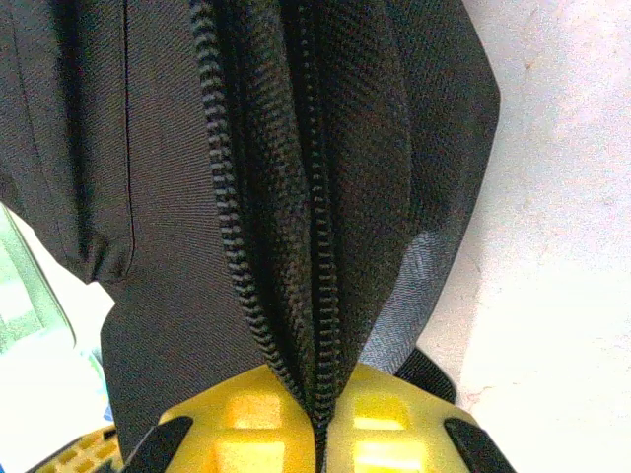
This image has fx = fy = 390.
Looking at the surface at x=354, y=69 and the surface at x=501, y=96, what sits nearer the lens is the surface at x=354, y=69.
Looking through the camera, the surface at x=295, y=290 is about 75 millimetres away.
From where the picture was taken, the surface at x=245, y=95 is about 68 millimetres away.
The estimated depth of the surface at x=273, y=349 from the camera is 77 millimetres.
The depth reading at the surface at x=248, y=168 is 71 millimetres.
